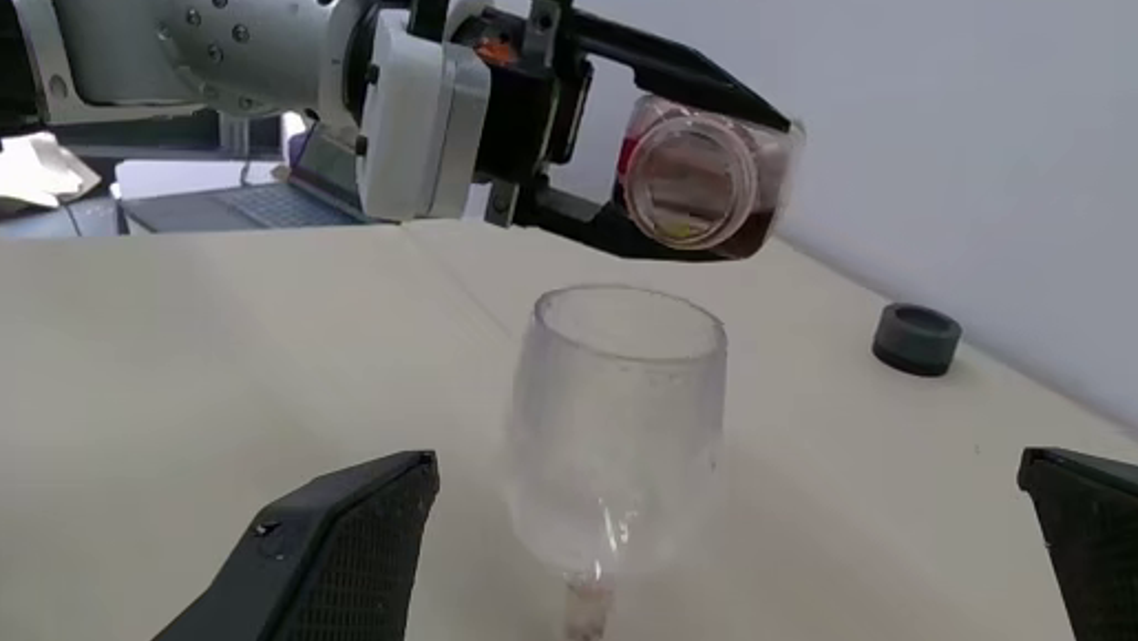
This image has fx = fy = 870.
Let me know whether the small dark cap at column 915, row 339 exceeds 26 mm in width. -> Yes.
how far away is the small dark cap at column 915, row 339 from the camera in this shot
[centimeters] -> 67.0
